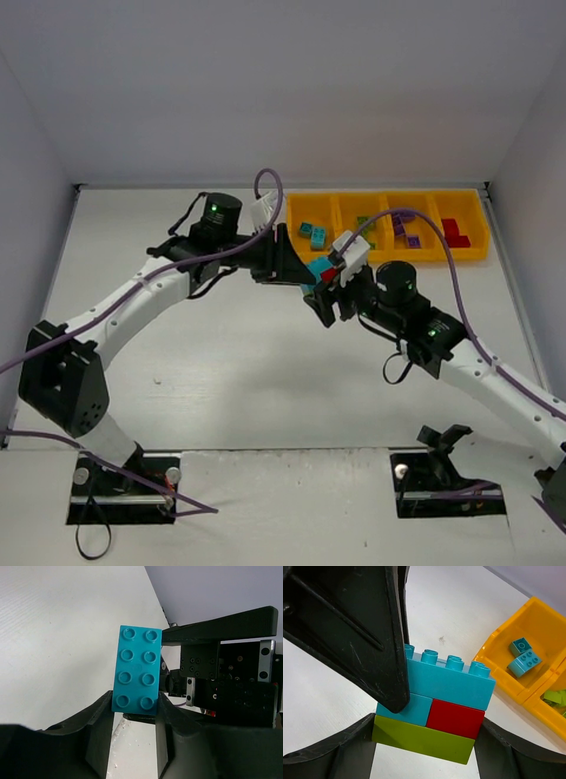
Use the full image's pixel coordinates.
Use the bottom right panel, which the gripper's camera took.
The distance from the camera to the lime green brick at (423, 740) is 0.127 m.
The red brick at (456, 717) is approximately 0.019 m in width.
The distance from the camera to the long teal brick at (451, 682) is 0.116 m.
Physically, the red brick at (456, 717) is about 0.032 m in length.
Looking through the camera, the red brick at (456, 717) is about 0.121 m away.
